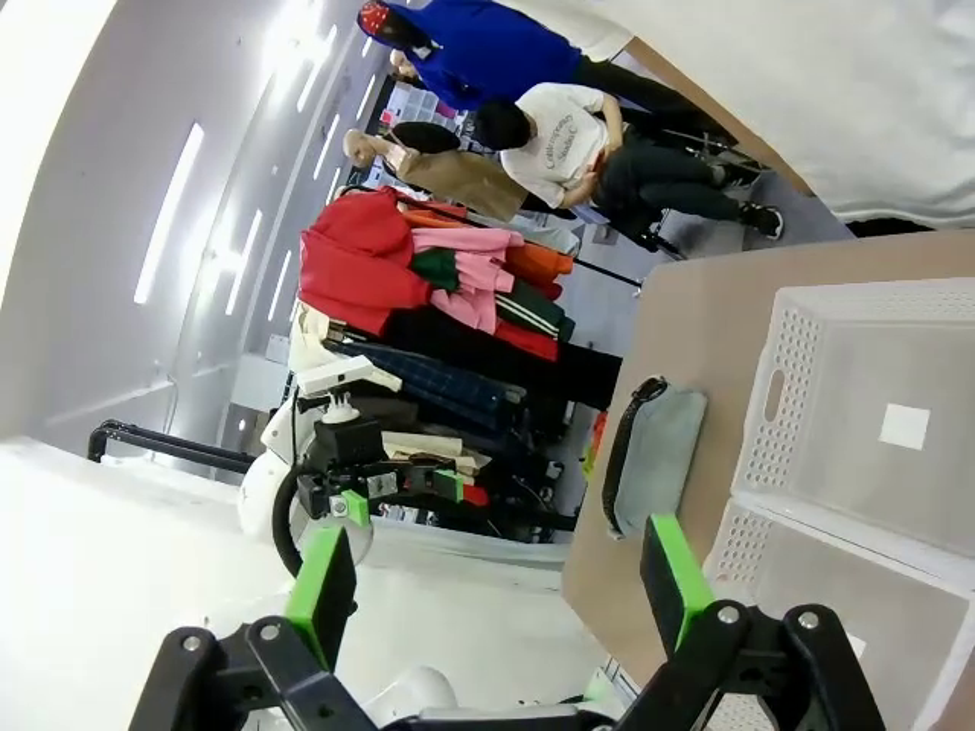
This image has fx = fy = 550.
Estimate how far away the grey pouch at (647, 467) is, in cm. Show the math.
Physical span: about 20.4 cm
Edges: (628, 535), (671, 384)
Apparent span = sqrt((671 - 628)^2 + (535 - 384)^2) = 157 px
Distance = focal length * physical span / apparent span = 550 * 20.4 / 157 = 71.5 cm
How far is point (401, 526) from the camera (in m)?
2.17
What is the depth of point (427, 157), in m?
2.74
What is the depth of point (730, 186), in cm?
180.5
